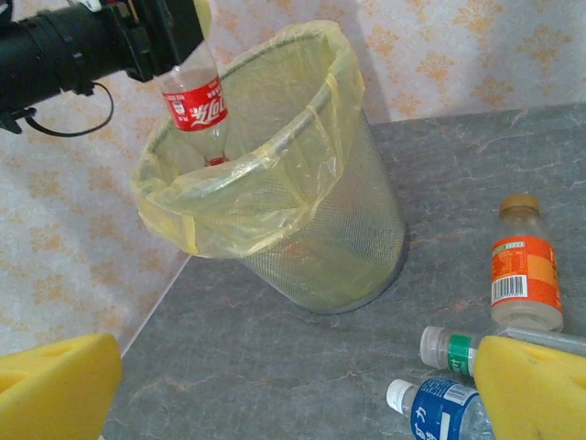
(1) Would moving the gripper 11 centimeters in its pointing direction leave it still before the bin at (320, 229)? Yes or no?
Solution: Yes.
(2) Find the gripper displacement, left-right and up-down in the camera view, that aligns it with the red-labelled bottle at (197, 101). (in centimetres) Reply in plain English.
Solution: 10.1 centimeters left and 2.0 centimeters up to line up with the red-labelled bottle at (197, 101).
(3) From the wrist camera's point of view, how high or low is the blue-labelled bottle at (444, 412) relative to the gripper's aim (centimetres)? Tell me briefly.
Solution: Should be 20.7 centimeters down.
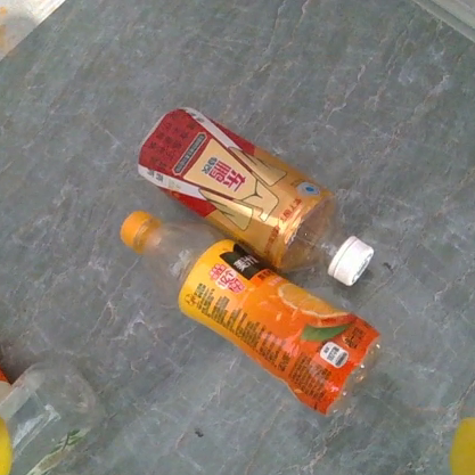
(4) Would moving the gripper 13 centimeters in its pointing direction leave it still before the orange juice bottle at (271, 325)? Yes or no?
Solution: Yes.
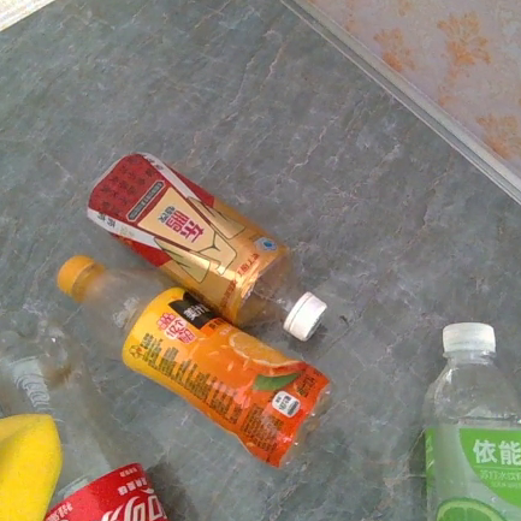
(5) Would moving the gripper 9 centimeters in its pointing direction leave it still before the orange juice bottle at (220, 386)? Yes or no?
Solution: Yes.
